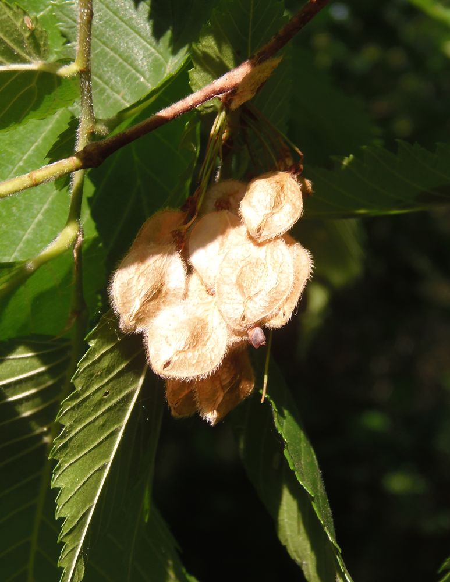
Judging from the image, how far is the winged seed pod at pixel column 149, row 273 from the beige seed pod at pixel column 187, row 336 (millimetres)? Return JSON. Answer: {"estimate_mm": 11}
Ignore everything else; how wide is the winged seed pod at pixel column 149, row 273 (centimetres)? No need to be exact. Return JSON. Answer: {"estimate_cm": 1}
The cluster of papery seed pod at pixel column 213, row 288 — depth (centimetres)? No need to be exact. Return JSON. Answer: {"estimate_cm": 14}
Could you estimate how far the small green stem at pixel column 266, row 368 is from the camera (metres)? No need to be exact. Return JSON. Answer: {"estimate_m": 0.15}
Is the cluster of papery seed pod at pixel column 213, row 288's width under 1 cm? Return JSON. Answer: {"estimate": false}
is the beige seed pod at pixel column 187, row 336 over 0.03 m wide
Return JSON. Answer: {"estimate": false}
